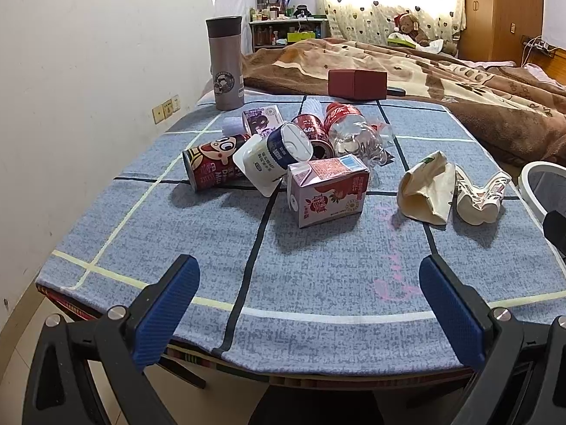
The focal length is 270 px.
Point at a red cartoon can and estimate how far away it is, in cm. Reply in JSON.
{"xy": [213, 163], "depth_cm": 28.0}
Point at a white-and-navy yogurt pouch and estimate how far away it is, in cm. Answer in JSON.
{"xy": [275, 154], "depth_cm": 25.8}
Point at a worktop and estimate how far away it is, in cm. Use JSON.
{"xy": [333, 271], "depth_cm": 20.7}
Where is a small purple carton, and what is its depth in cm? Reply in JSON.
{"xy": [262, 119], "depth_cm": 34.6}
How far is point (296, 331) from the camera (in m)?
0.16
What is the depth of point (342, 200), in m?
0.25
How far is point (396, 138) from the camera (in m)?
0.41
